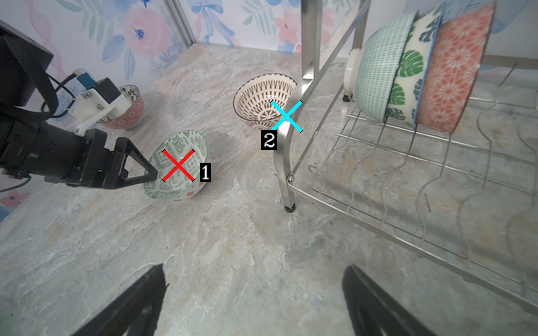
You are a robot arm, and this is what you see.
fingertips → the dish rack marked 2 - 12.5 cm
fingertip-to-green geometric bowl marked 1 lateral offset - 13.5 cm left
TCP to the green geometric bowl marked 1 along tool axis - 24.9 cm
